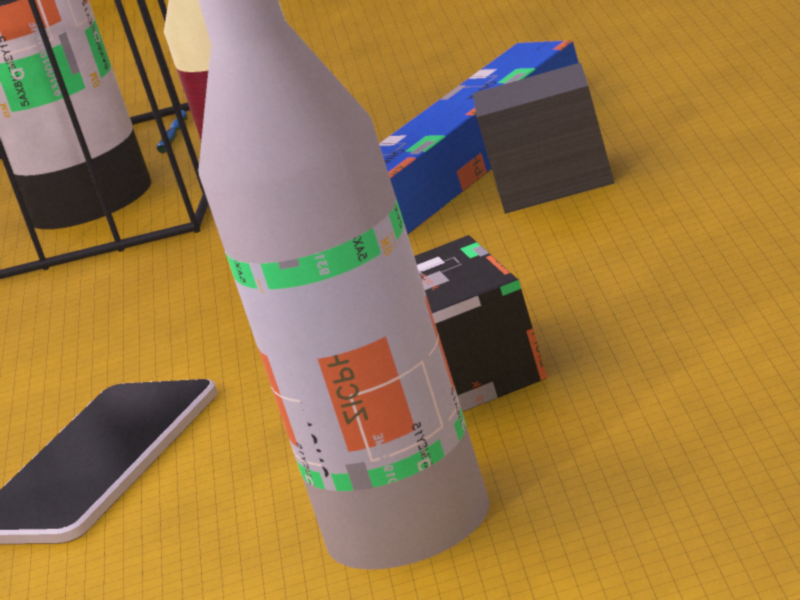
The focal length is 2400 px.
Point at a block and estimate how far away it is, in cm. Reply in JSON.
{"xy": [542, 138], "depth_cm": 136.6}
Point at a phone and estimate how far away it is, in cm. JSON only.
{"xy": [97, 459], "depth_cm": 121.3}
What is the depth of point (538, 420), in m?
1.130
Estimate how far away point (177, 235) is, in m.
1.510
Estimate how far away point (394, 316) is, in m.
1.004
